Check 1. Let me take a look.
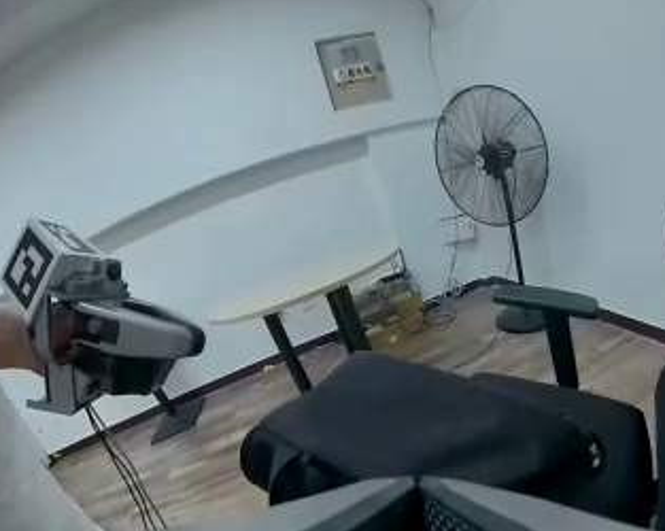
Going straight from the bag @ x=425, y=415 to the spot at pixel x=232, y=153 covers 2.41 metres.
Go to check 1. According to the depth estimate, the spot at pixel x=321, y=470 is 0.19 metres from the camera.
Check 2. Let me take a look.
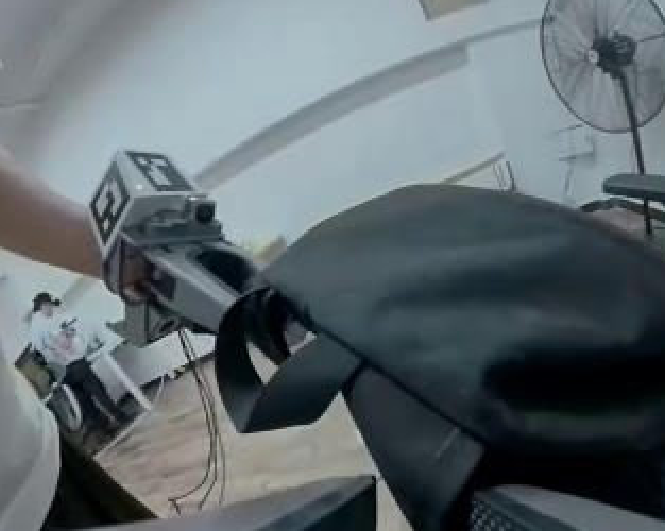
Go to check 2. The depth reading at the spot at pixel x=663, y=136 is 1.12 metres.
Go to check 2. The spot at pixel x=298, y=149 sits 2.44 metres from the camera.
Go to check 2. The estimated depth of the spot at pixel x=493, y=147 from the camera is 2.08 metres.
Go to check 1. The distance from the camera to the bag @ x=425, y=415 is 0.21 metres.
